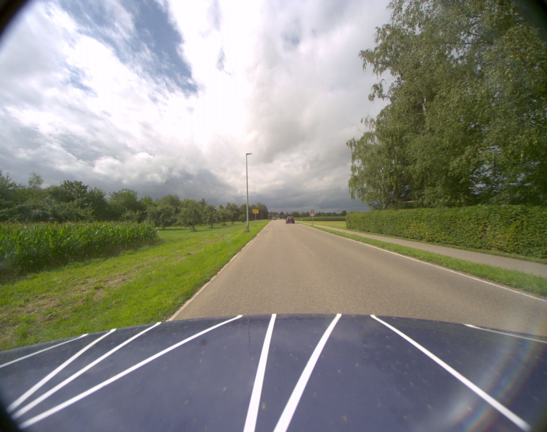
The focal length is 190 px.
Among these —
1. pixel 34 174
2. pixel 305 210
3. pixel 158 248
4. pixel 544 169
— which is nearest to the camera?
pixel 544 169

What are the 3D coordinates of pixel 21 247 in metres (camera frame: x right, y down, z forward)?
(-9.07, 1.06, 6.88)

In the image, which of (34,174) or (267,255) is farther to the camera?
(34,174)

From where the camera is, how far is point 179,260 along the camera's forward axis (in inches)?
340

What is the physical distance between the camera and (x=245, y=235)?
16801 mm

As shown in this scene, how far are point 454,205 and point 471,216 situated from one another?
486 cm

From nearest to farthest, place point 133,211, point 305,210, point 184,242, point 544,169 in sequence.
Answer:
point 544,169
point 184,242
point 305,210
point 133,211

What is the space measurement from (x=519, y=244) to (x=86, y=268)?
59.7 feet

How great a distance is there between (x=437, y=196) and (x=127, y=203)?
64.2m

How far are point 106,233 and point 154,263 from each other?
4961 millimetres

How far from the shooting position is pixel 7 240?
665cm

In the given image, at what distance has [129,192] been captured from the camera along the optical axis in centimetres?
5254

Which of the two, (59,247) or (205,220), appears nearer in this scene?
(59,247)

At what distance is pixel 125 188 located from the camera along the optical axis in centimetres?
5251

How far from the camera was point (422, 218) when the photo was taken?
1352cm

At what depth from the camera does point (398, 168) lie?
1508 cm

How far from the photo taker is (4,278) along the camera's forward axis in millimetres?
6425

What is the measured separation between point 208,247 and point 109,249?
17.2 ft

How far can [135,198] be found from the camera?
53.1 m

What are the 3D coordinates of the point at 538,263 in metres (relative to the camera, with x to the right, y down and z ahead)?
(10.13, 1.76, 7.38)

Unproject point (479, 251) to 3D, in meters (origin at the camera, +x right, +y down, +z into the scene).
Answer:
(10.52, 1.71, 9.87)

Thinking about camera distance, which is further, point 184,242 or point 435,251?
point 184,242

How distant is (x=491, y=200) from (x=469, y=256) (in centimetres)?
425
